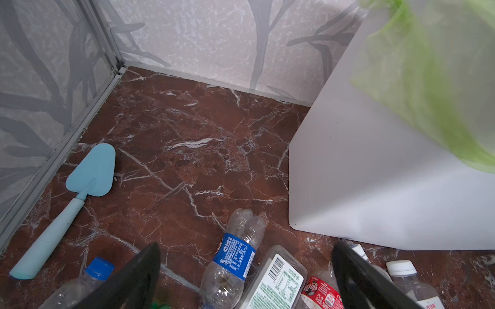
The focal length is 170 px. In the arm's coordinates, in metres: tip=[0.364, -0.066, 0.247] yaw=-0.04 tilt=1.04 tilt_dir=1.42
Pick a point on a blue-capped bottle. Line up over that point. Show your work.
Blue-capped bottle: pixel (225, 273)
Spot straight below the gripper: (219, 264)
Gap right in the image ≈ 0.009 m
Gap up in the image ≈ -0.010 m
Image right, in the arm's axes = (cos(yaw), sin(yaw)) = (cos(-0.04), sin(-0.04)) = (0.999, -0.040)
Image up, in the arm's axes = (-sin(yaw), cos(yaw)) = (0.040, 0.999)
Move = gap right × image right + gap up × image up = 0.009 × (0.999, -0.040) + (-0.010) × (0.040, 0.999) = (0.009, -0.010) m
Goal = tip + move = (0.364, -0.066) + (0.009, -0.010) = (0.373, -0.076) m
Length of the move = √(0.009² + (-0.010)²) = 0.013 m
Lined up before the move (within 0.02 m)? 0.013 < 0.02, so yes
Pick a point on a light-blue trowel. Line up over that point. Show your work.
Light-blue trowel: pixel (90, 179)
Spot straight below the gripper: (219, 264)
Gap right in the image ≈ -0.233 m
Gap up in the image ≈ 0.122 m
Image right, in the arm's axes = (cos(yaw), sin(yaw)) = (cos(-0.04), sin(-0.04)) = (0.999, -0.040)
Image up, in the arm's axes = (-sin(yaw), cos(yaw)) = (0.040, 0.999)
Move = gap right × image right + gap up × image up = -0.233 × (0.999, -0.040) + 0.122 × (0.040, 0.999) = (-0.228, 0.131) m
Goal = tip + move = (0.364, -0.066) + (-0.228, 0.131) = (0.136, 0.065) m
Length of the move = √((-0.228)² + 0.131²) = 0.263 m
Lined up before the move (within 0.02 m)? 0.263 ≥ 0.02, so no
